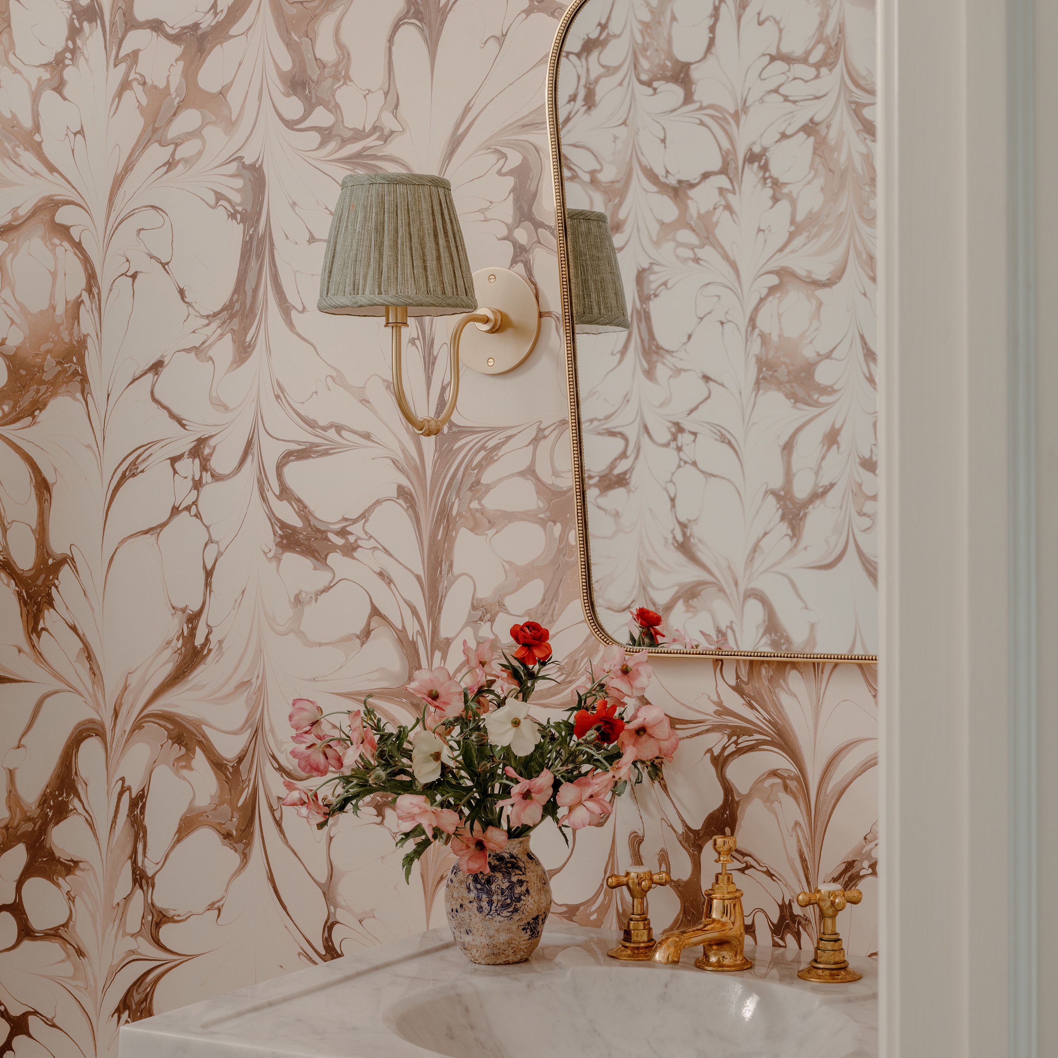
- In the real world, how wide is the green pleated lampshade at <396, 249>? Tell me briefly.
- I'd put it at 0.18 metres.
- Does the blue and white patterned vase at <499, 906> measure less than 0.069 metres from side to side?
- no
- Please work out how wide the brass sconce arm at <450, 405> is. Tell me briefly.
- My estimate is 0.13 metres.
- From the camera's point of view, is the brass sconce arm at <450, 405> or the blue and white patterned vase at <499, 906> farther away? Tell me briefly.
- The brass sconce arm is farther.
- At what distance from the camera does the green pleated lampshade at <396, 249> appear? Tell me briefly.
- It's 1.89 metres away.
